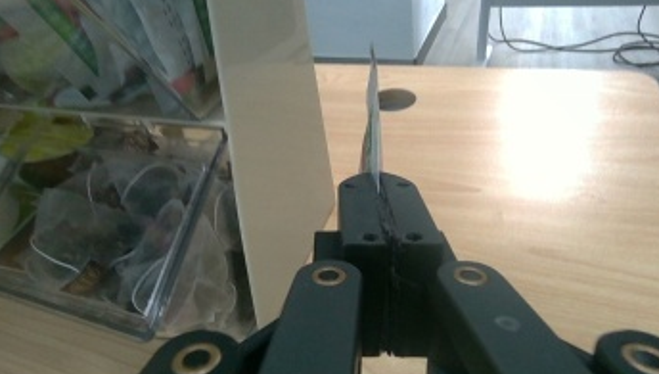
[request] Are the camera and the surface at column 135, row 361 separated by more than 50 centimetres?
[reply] No.
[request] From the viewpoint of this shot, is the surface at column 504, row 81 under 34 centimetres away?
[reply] No.
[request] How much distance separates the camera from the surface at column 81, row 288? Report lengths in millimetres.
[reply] ~198 millimetres.
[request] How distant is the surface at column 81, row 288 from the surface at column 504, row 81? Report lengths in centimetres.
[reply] ~41.8 centimetres.
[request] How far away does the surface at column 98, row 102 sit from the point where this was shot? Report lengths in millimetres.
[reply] ~193 millimetres.
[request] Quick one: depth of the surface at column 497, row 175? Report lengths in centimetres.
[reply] ~32.4 centimetres.
